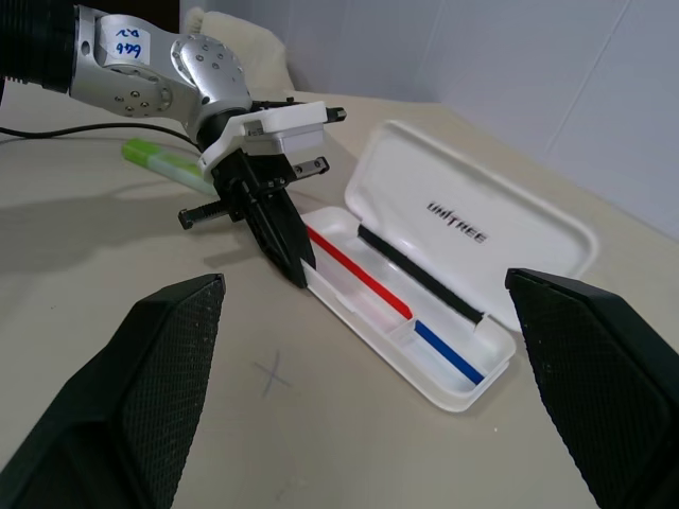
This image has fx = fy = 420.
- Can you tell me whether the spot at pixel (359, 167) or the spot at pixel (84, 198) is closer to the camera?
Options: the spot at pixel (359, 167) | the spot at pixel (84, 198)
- the spot at pixel (84, 198)
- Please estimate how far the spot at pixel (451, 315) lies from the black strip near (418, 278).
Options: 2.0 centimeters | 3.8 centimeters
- 3.8 centimeters
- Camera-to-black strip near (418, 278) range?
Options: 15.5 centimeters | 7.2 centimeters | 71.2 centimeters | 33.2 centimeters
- 33.2 centimeters
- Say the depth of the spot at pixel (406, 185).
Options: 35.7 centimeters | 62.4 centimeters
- 35.7 centimeters
